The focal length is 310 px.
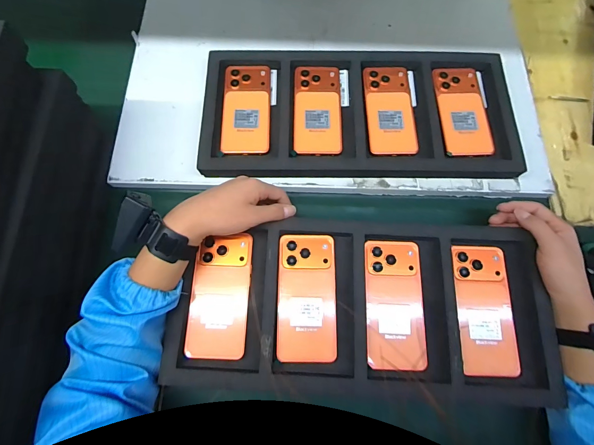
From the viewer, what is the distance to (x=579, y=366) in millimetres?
368

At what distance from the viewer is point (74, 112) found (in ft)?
1.334

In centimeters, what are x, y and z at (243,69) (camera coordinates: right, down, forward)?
(-8.9, -25.5, 51.6)

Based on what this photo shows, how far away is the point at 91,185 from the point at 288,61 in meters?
0.361

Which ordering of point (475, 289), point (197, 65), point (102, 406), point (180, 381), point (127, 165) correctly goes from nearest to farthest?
point (102, 406) → point (180, 381) → point (475, 289) → point (127, 165) → point (197, 65)

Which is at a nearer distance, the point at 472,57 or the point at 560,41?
the point at 472,57

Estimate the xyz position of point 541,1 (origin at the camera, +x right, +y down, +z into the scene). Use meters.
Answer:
(0.485, -0.440, 0.616)

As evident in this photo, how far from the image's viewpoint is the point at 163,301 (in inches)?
14.32

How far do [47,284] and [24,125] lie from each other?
0.183m

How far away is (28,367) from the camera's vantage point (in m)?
0.349

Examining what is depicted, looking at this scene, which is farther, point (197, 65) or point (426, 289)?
point (197, 65)

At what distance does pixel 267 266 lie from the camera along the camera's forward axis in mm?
411

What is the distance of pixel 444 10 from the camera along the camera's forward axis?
1.955 feet

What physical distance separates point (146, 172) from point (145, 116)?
0.338 feet

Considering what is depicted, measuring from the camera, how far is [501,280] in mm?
416

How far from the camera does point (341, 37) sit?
22.14 inches

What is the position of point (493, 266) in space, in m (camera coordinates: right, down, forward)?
(0.268, 0.060, 0.422)

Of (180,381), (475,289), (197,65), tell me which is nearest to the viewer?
(180,381)

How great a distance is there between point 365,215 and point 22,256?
1.403ft

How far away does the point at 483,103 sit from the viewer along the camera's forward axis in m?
0.510

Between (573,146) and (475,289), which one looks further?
(573,146)

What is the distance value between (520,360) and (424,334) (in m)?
0.123

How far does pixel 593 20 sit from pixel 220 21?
70.8 centimetres
